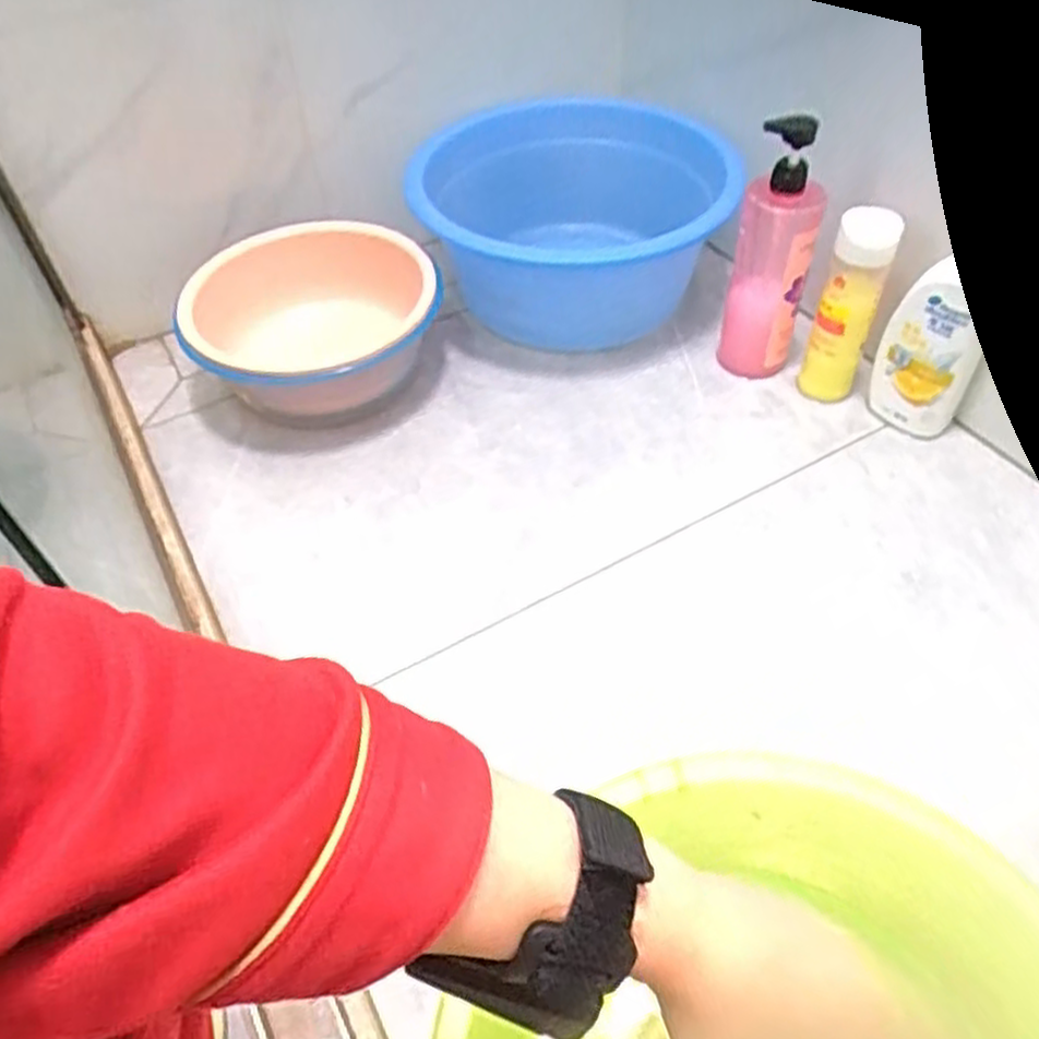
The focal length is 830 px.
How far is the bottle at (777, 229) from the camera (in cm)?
86.7
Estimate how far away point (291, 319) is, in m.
0.904
